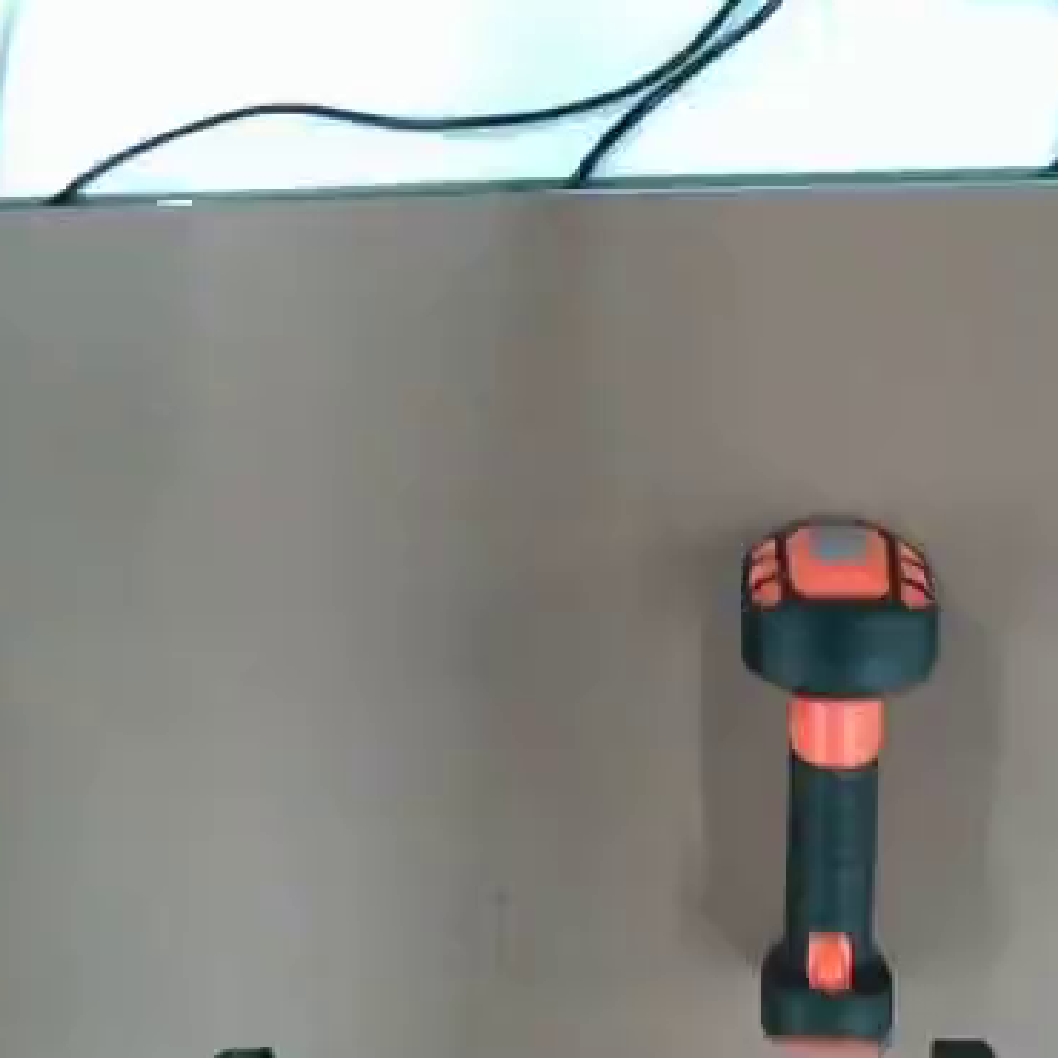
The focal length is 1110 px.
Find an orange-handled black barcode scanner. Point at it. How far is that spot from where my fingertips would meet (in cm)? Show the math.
Where the fingertips would meet: at (615, 1050), depth ≈ 15.6 cm
Orange-handled black barcode scanner: at (839, 599), depth ≈ 37.2 cm
Ahead = object depth - fingertip depth = 37.2 - 15.6 = 21.6 cm
Right of the fingertips ≈ 6.3 cm
Down from the fingertips ≈ -7.6 cm
Straight-line distance = √(ahead² + right² + down²) = √(21.6² + 6.3² + (-7.6)²) = 23.7 cm
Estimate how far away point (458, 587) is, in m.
0.474
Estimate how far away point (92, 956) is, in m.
0.495
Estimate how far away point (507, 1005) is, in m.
0.472
